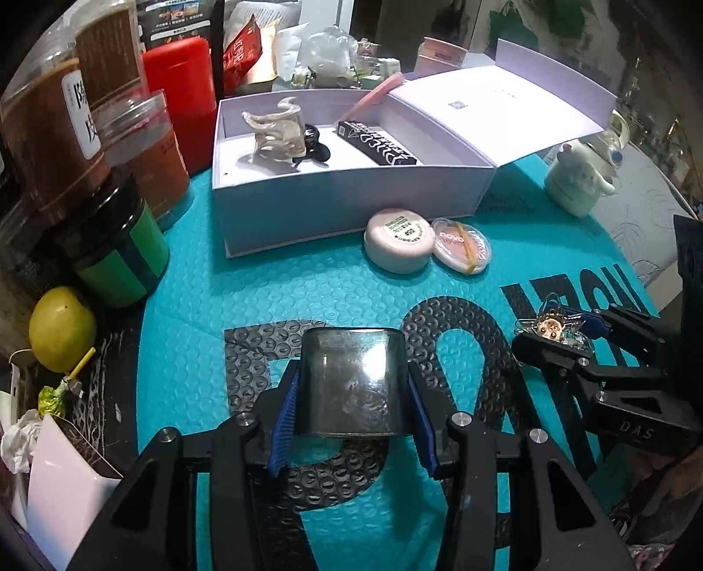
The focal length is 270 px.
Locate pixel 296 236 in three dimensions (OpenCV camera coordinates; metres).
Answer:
(-0.037, -0.042, 0.183)

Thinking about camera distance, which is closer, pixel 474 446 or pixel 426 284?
pixel 474 446

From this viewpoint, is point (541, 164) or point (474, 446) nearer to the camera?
point (474, 446)

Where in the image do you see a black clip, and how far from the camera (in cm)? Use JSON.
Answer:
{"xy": [317, 146], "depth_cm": 23.9}

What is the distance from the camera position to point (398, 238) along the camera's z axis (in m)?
0.17

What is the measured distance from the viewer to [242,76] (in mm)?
270

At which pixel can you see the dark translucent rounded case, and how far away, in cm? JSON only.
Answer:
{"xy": [351, 387], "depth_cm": 9.6}

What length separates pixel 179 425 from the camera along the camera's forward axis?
0.361 feet

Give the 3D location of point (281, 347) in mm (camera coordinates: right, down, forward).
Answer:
(-37, 28, 144)

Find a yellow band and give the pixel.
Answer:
(468, 252)

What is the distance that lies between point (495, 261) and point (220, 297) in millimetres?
214

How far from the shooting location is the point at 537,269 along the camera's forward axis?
0.687ft

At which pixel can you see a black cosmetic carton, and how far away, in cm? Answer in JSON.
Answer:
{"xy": [377, 145], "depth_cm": 25.3}

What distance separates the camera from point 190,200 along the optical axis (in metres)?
0.20

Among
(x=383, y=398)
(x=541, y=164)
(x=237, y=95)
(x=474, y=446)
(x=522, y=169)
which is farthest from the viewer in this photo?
(x=541, y=164)

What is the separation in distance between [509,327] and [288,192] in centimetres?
17.4

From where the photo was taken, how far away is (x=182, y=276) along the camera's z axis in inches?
6.37

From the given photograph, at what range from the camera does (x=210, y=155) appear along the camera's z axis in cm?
23.4

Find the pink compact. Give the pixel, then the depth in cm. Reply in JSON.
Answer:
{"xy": [397, 239], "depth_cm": 17.2}

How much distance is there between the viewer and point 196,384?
0.12m

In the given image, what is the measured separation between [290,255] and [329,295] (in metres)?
0.04

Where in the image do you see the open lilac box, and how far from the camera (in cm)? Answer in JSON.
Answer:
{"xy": [343, 202], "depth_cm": 17.3}

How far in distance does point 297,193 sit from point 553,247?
27.4cm
